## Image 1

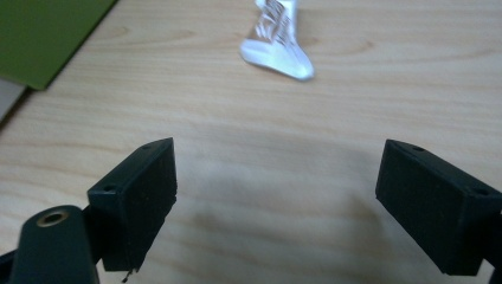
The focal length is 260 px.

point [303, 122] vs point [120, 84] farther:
point [120, 84]
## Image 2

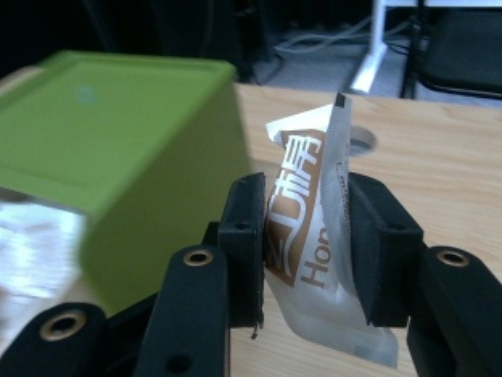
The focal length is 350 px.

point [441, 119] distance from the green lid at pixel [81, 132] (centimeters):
32
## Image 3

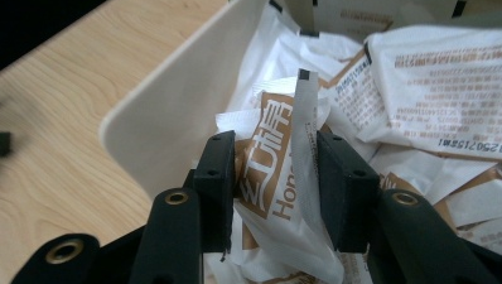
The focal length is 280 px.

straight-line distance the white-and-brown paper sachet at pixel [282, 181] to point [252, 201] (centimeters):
1
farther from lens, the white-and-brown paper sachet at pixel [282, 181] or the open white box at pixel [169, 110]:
open white box
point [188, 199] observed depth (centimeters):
7
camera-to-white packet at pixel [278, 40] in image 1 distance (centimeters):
15
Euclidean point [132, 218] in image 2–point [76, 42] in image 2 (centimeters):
140
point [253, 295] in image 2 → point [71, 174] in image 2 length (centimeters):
11
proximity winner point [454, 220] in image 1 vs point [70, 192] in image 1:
point [454, 220] in image 1
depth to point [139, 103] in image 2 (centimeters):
20
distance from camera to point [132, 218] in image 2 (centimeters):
15
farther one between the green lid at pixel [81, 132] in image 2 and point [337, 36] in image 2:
point [337, 36] in image 2
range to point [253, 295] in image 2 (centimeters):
8
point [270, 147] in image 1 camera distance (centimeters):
12
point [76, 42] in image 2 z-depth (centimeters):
130
